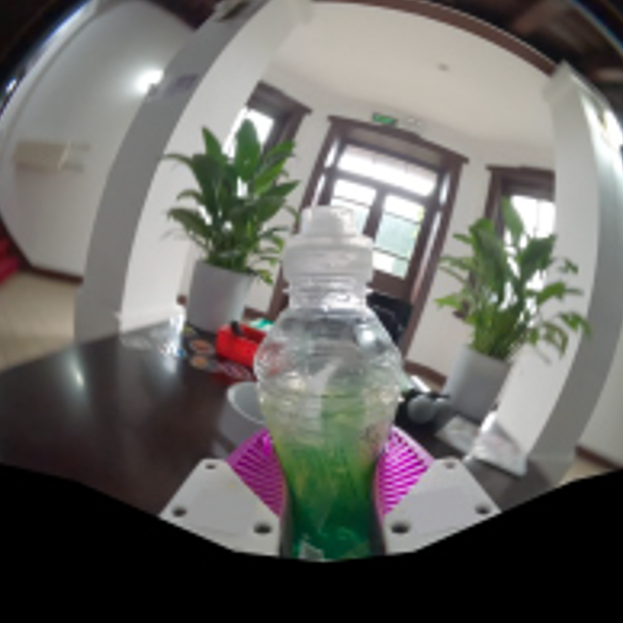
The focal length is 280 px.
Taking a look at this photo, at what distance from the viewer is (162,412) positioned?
310 mm

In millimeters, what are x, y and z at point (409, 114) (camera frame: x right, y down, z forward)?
(1228, -2552, 2782)

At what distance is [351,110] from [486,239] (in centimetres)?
348.5

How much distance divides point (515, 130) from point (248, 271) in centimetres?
328.3

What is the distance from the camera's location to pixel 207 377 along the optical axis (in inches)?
17.66

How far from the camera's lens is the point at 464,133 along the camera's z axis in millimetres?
2614

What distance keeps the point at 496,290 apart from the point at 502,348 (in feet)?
0.483

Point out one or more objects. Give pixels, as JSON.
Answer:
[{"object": "clear plastic bottle", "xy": [325, 367]}, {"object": "dark-framed window", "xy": [383, 200]}, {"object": "dark table", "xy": [78, 415]}]

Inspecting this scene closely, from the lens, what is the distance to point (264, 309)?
3.534 meters

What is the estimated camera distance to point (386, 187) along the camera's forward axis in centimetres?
336.4

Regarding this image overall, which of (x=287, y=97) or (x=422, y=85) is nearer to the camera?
(x=422, y=85)

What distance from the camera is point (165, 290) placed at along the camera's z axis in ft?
4.792

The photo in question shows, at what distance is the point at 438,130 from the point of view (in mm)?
2800

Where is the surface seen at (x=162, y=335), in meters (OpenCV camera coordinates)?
(-0.320, 0.052, 0.539)

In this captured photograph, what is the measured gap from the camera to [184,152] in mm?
1115

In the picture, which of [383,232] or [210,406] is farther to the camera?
[383,232]

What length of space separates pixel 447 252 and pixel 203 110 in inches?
115.37

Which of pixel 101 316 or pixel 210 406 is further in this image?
pixel 101 316
